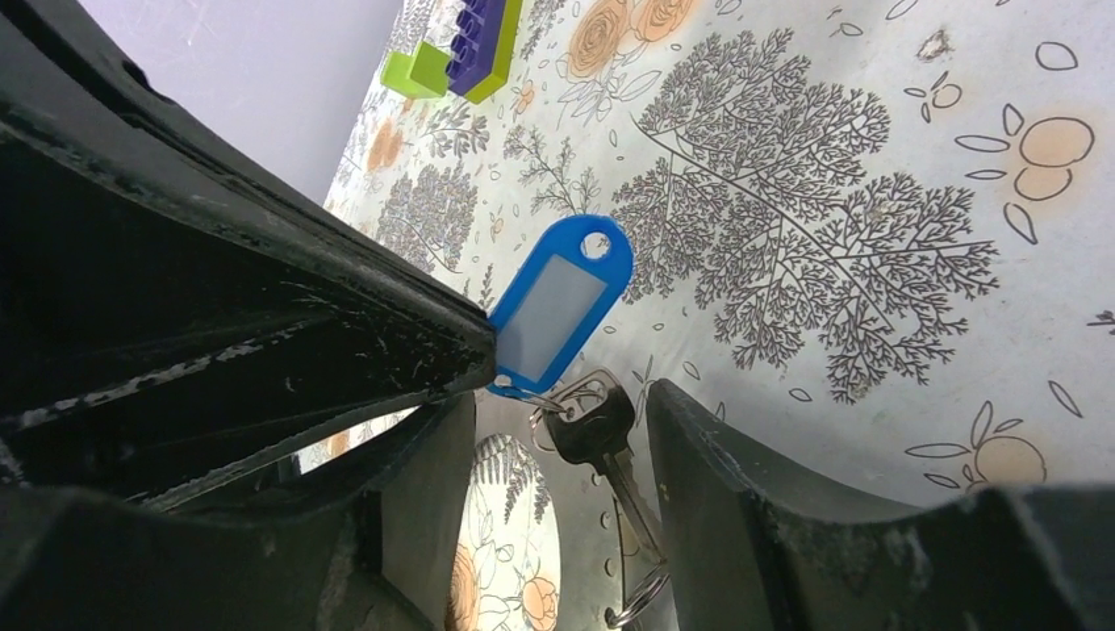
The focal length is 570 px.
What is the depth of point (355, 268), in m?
0.102
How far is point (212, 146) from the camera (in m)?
0.100
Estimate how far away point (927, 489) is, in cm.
10.7
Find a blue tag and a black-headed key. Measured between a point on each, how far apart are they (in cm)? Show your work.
Blue tag: pixel (560, 305), depth ≈ 12.5 cm
Black-headed key: pixel (594, 426), depth ≈ 16.7 cm
Difference in the image plane ≈ 3.6 cm
Depth difference = 16.7 - 12.5 = 4.2 cm
Straight-line distance = sqrt(difference in the image plane^2 + depth difference^2) = sqrt(3.6^2 + 4.2^2) = 5.5 cm
